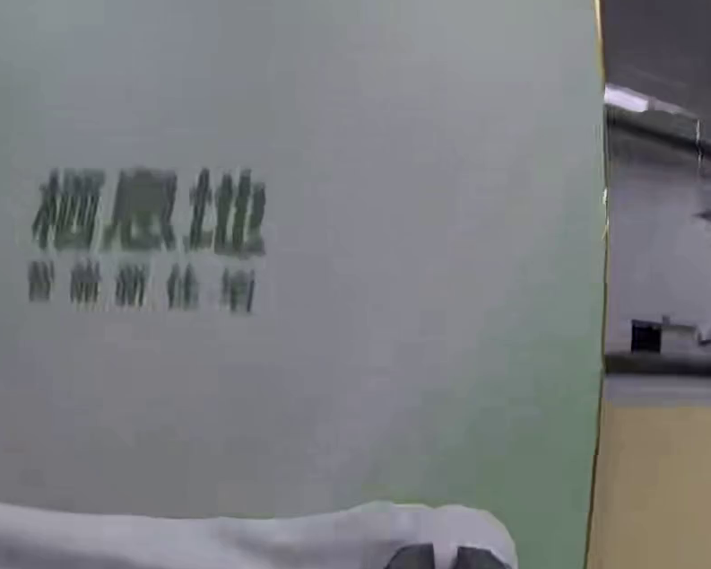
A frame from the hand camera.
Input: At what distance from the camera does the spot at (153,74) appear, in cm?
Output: 62.1 cm
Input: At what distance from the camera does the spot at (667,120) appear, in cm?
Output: 490.1 cm
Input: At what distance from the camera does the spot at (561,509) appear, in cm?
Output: 54.5 cm
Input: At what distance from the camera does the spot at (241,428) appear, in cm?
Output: 55.9 cm
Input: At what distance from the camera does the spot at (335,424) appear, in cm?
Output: 56.1 cm
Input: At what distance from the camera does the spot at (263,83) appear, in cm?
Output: 62.1 cm
